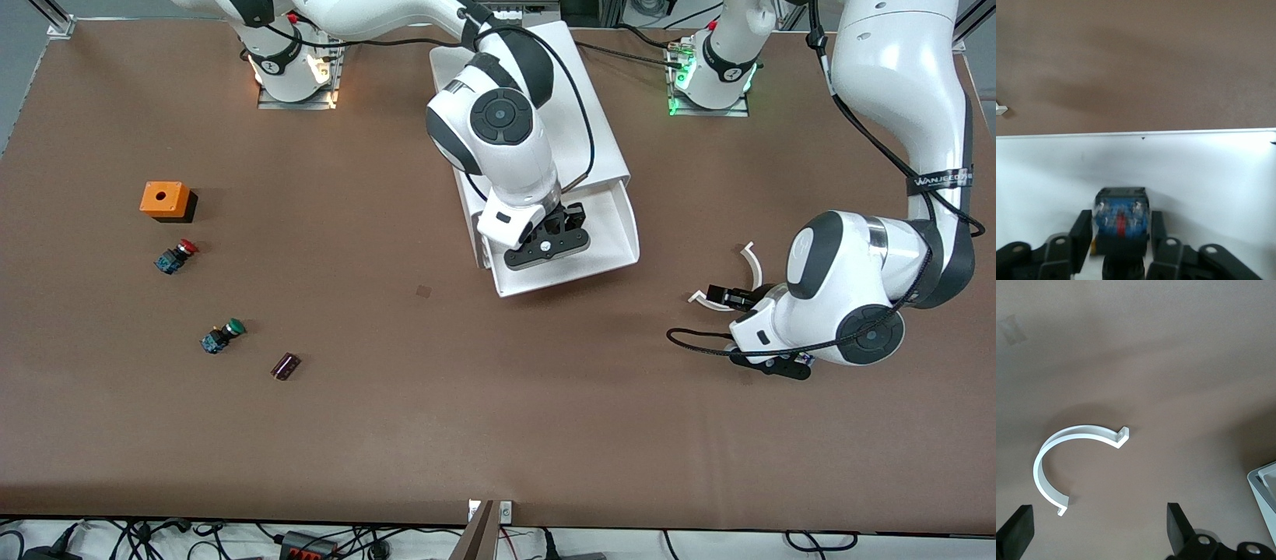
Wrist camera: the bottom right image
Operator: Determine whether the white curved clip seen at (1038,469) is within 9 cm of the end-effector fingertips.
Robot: no
